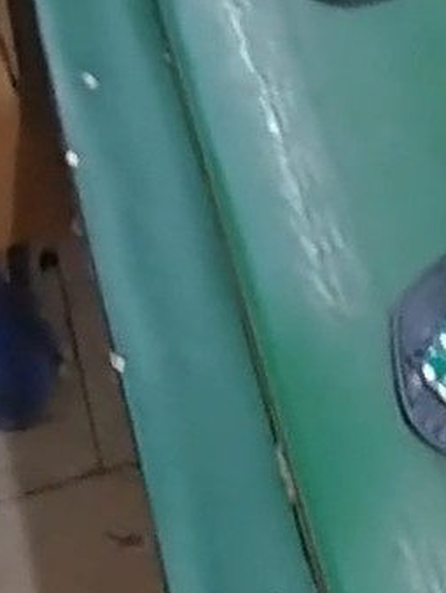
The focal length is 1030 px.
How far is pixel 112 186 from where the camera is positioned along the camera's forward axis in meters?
0.410

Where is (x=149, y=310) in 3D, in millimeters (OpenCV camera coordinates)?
(-28, 5, 393)

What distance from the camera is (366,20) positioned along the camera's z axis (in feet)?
1.444

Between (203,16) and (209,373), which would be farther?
(203,16)

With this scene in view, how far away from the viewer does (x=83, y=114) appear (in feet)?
1.373

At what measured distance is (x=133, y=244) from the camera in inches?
15.85

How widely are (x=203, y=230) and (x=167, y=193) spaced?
21mm

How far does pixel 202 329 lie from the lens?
1.292 feet

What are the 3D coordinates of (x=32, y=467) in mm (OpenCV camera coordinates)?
(-194, 172, 1083)

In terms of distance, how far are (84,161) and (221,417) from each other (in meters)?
0.116

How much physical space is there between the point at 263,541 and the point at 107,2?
0.232 meters

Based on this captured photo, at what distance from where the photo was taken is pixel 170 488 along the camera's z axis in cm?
37.6

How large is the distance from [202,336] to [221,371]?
0.015 metres

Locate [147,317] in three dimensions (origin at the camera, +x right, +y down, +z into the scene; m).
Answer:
(-0.028, 0.008, 0.392)

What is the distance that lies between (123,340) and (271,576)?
9.8 centimetres

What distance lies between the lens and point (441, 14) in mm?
445

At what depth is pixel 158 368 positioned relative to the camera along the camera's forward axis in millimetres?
386

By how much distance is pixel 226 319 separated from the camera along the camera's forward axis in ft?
1.304

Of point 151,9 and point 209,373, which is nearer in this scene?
point 209,373
